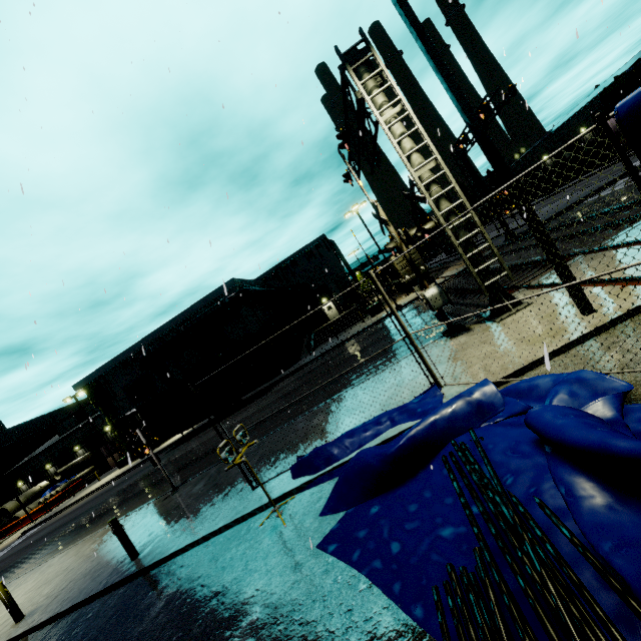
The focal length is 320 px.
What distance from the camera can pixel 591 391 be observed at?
14.2 ft

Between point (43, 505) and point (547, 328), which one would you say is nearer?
point (547, 328)

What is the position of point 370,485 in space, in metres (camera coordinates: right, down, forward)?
(0.80, 2.66, 5.18)

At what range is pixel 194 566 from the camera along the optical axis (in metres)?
6.51

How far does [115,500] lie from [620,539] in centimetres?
2538

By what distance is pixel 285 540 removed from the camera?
553 centimetres

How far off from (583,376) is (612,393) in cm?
43

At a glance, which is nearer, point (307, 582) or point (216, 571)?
point (307, 582)

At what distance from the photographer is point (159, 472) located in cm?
2056

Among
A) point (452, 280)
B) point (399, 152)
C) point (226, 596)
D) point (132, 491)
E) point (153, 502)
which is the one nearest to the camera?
point (226, 596)

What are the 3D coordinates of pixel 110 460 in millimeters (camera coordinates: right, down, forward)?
(-31179, 20762, 47625)

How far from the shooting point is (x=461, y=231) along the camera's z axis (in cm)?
927

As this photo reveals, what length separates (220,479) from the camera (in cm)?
1051

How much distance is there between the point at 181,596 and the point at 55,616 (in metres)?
5.19

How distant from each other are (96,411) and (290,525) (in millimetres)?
57163

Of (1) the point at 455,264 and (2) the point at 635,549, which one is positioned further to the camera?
(1) the point at 455,264

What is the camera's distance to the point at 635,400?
4023 millimetres

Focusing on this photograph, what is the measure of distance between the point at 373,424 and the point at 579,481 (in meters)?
4.23

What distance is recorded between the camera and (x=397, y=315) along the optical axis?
23.7 ft

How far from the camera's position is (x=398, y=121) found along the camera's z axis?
29.5ft

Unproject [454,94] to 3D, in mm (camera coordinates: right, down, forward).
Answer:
(2663, -4498, 6383)

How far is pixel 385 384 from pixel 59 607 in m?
10.4

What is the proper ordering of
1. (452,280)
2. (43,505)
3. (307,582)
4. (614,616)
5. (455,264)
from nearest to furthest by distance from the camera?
1. (614,616)
2. (307,582)
3. (452,280)
4. (455,264)
5. (43,505)
